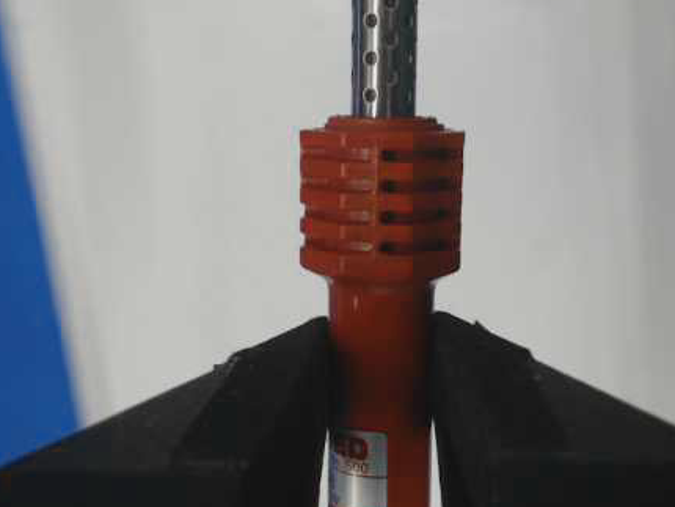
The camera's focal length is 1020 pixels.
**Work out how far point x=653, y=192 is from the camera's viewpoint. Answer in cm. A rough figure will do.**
It's about 31 cm away.

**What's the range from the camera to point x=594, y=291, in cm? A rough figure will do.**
Looks like 32 cm.

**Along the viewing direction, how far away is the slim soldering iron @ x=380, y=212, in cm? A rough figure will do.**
Estimated at 15 cm.

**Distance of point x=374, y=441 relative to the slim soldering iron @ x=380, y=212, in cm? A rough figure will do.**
3 cm

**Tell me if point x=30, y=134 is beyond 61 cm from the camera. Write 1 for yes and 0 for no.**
0

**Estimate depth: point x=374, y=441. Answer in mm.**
Around 153 mm.

